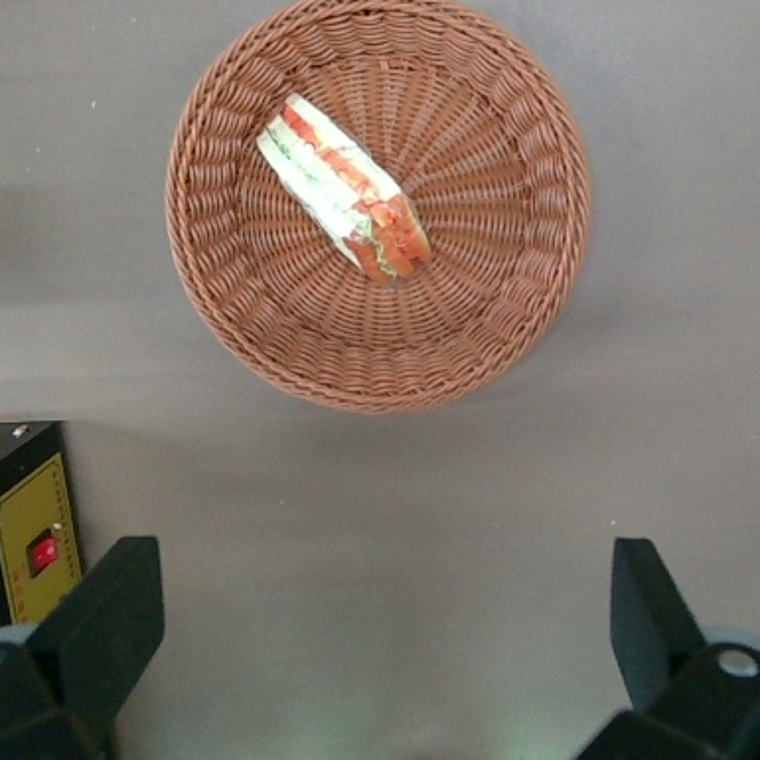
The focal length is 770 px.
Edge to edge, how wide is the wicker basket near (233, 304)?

29.3 cm

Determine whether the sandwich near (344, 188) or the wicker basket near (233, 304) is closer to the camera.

the sandwich

